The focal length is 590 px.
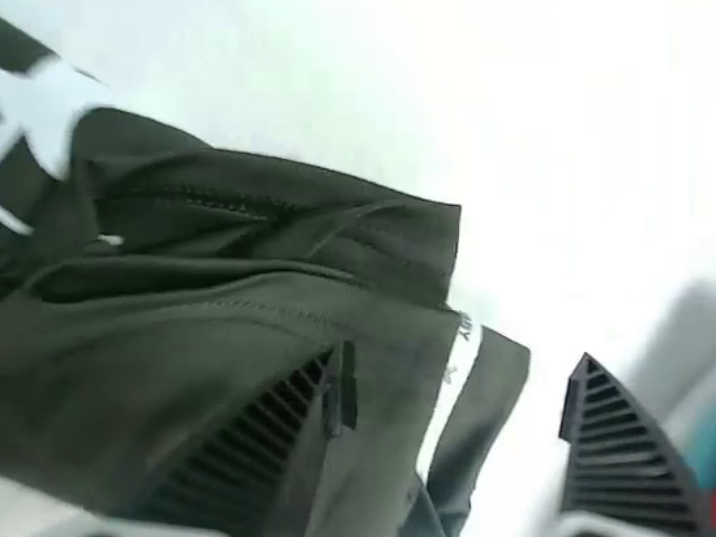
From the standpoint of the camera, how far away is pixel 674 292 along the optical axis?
0.599ft

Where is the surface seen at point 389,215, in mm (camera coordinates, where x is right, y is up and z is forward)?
(9, 15, 165)

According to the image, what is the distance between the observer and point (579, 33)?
171mm

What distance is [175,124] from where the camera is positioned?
16.9 cm

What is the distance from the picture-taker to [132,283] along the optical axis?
0.512ft

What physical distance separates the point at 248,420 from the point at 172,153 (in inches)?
3.06

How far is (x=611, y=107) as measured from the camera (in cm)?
17.4

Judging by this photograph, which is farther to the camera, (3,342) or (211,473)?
(3,342)

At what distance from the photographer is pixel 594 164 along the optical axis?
0.176 meters

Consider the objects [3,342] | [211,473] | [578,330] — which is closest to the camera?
[211,473]

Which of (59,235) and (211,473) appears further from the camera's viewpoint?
(59,235)

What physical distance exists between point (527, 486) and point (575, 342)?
0.165 ft

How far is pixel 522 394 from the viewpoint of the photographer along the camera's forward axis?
18.4cm

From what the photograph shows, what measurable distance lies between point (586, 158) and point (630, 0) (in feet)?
0.153

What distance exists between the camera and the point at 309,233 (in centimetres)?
16.1

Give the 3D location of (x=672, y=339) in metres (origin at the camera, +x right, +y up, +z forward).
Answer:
(0.101, -0.023, 0.184)

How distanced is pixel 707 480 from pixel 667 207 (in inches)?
3.18

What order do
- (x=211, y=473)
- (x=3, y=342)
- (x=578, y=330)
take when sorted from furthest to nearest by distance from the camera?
(x=578, y=330) → (x=3, y=342) → (x=211, y=473)

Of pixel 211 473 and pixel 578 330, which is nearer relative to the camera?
pixel 211 473

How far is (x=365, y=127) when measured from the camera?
0.563 ft

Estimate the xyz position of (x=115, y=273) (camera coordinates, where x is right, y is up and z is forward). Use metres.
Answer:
(-0.062, -0.001, 0.155)

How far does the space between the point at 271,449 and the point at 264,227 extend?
74 millimetres

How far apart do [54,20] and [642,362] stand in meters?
0.199
